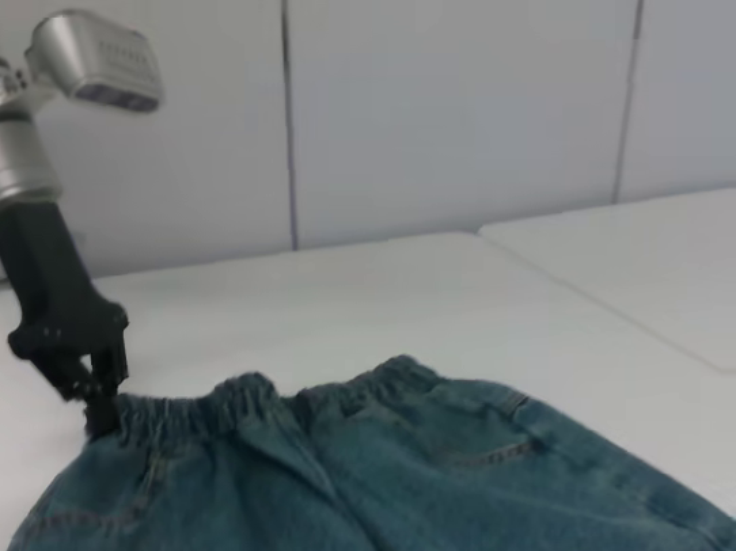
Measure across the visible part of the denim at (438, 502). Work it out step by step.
Real size ≈ 36.1 cm
Edges: (40, 502), (705, 502)
Size in the image = 705 - 40 = 665 px
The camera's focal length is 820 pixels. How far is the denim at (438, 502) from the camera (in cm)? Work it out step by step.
Distance = focal length × real size / size in the image = 820 × 36.1 / 665 = 44.5 cm
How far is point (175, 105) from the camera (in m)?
0.792
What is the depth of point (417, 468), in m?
0.473
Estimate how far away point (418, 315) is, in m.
0.698
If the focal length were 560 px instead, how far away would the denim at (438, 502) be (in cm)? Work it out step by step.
Distance = focal length × real size / size in the image = 560 × 36.1 / 665 = 30.4 cm
